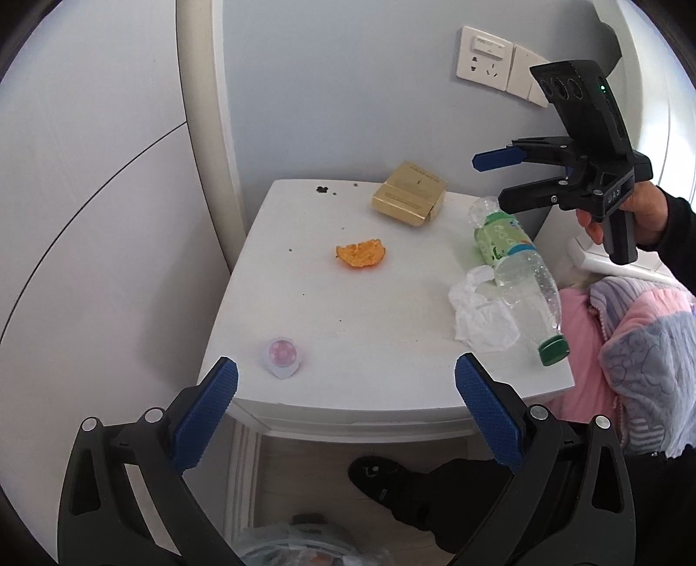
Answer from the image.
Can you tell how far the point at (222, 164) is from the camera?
approximately 36.3 centimeters
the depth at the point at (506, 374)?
approximately 21.3 centimeters
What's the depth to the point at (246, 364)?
approximately 21.5 centimeters
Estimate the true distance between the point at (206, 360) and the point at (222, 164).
approximately 30.6 centimeters
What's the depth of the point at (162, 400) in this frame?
approximately 27.8 centimeters
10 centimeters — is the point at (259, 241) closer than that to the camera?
no
